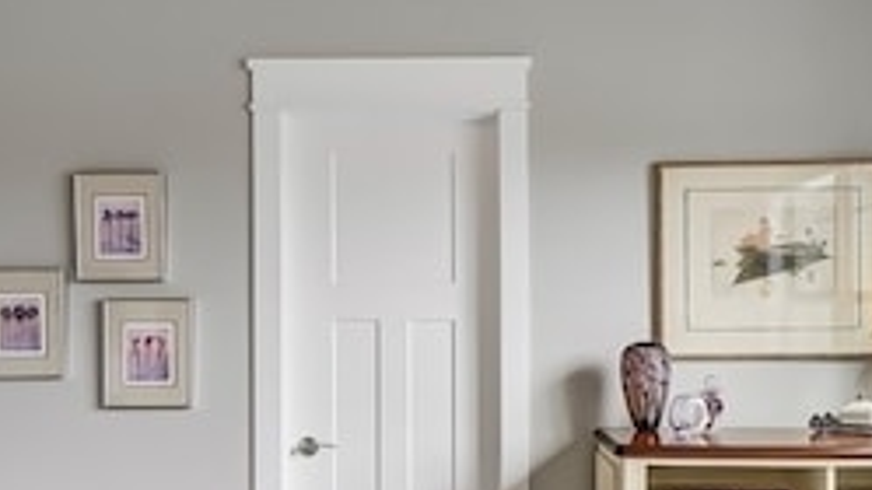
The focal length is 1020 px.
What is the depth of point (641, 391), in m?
3.000
